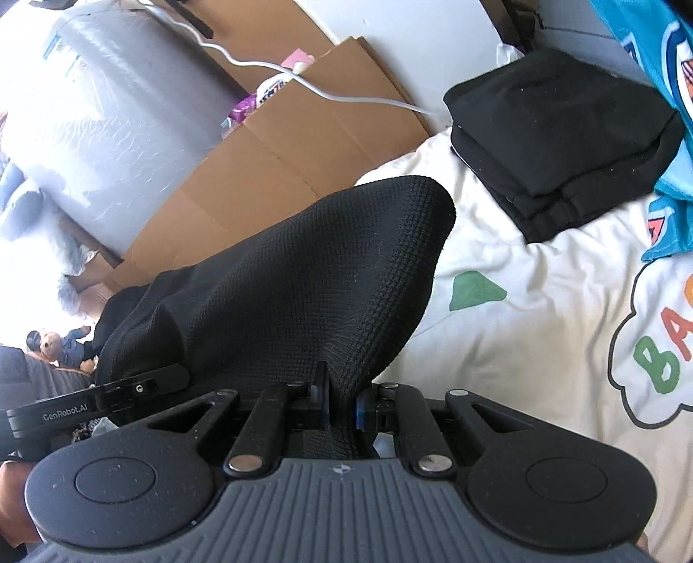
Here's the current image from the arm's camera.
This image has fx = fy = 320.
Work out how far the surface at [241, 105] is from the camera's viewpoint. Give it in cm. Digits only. 47.6
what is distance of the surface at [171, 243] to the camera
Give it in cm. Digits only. 65.4
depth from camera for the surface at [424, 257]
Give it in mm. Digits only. 122
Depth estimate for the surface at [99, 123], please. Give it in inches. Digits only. 17.7
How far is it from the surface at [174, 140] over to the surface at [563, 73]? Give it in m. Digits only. 0.664
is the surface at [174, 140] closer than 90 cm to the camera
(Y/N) Y
